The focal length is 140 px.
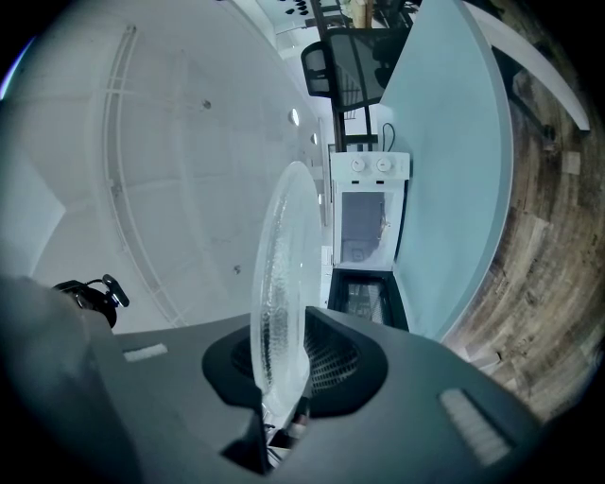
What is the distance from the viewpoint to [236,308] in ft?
10.121

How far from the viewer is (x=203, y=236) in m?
2.556

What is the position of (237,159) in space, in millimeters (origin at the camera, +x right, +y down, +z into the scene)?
(-1515, -1920, 3025)

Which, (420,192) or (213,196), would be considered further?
(213,196)

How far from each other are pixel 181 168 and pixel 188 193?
477 millimetres

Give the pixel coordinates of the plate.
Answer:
(285, 275)

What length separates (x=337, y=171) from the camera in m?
0.432

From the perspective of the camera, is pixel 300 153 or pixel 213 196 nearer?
pixel 213 196

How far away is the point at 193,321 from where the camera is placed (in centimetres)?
217.5

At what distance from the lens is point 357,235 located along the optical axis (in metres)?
0.564

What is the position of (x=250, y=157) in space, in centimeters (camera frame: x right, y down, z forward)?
(-130.5, -214.1, 334.9)

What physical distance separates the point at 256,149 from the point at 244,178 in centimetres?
95.4

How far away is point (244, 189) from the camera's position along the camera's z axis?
334.7 centimetres

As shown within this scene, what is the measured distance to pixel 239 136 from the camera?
290.6 cm

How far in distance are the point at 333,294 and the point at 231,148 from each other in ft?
12.115

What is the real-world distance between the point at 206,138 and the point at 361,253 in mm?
3452

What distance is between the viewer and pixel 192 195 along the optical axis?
2.275 m
